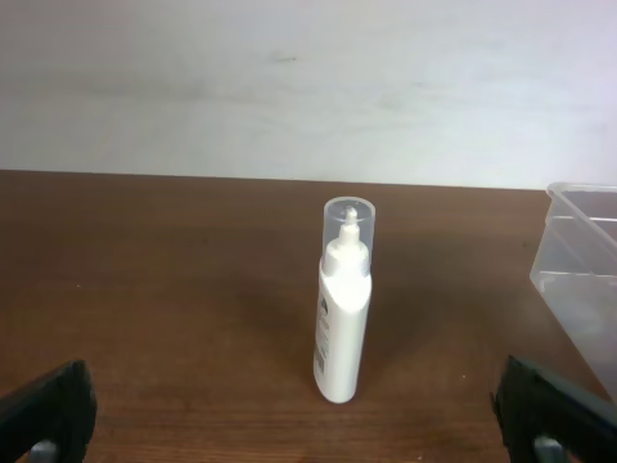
The surface at (x=143, y=436) is how far from the camera in centimeters?

around 26.1 cm

Work out how far the surface at (x=333, y=97) is from the camera's viewpoint. [centimeters]

around 56.4 cm

depth from camera for the surface at (x=12, y=66)
[centimeters]

around 54.5 cm

Does the surface at (x=516, y=239) sit beyond the 20 cm mark from the camera? Reply YES or NO.

YES

Distance of the surface at (x=409, y=102) from the lens in centimeters?

around 56.8 cm

The surface at (x=400, y=139) is how far from the camera in centimeters?

around 59.4 cm

